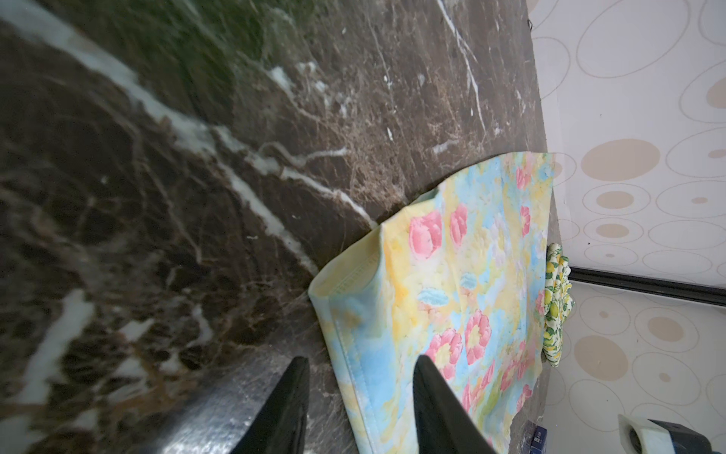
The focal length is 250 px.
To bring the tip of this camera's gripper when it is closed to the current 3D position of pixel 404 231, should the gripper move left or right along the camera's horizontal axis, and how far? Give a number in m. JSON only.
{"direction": "right", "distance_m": 0.028}

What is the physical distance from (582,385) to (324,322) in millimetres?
901

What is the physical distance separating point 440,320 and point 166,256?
0.174m

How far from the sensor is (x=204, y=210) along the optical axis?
0.279 feet

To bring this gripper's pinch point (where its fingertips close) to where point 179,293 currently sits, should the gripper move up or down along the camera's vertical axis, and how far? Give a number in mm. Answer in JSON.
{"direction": "up", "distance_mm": 31}

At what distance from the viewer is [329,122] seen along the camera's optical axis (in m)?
0.119

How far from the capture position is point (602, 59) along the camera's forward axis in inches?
14.60

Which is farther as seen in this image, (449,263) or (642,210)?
(642,210)

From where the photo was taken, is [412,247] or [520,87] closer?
[412,247]

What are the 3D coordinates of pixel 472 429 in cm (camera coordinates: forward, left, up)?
(6.3, -2.8, -4.6)

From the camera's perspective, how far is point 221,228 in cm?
8.9

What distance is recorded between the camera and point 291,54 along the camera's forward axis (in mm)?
103

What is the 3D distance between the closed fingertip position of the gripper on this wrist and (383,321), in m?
0.026

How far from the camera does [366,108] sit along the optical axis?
0.135 meters

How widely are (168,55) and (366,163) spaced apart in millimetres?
88

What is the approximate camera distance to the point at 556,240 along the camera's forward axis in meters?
0.607

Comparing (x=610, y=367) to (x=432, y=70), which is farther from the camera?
(x=610, y=367)

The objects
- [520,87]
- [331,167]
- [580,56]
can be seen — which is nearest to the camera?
[331,167]

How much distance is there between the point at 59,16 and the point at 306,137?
71mm

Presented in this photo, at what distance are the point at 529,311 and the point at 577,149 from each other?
0.347 m

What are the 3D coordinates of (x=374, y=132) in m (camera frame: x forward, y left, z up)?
(0.140, -0.008, 0.049)

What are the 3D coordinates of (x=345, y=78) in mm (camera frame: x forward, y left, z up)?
(124, 7, 68)

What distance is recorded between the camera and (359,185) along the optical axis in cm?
13.5

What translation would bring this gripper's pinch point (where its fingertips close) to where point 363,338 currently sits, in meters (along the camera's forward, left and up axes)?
(0.015, -0.002, 0.007)

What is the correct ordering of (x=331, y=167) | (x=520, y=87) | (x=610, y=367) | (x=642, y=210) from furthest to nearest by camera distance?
(x=610, y=367)
(x=642, y=210)
(x=520, y=87)
(x=331, y=167)

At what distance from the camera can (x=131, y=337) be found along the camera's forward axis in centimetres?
7.4

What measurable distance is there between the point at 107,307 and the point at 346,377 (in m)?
0.090
